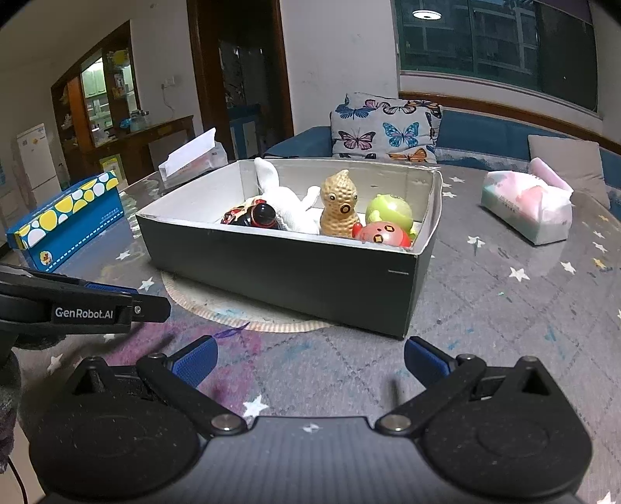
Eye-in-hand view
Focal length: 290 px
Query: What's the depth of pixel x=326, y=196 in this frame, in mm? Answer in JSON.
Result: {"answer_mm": 275}
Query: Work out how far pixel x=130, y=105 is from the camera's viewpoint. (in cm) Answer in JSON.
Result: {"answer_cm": 250.8}
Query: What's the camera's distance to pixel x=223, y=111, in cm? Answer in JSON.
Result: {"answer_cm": 233.8}
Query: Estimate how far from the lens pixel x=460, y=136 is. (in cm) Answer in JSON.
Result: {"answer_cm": 152.3}
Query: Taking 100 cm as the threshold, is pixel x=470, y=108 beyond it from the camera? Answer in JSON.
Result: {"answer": true}
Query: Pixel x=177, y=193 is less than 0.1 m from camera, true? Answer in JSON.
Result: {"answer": false}
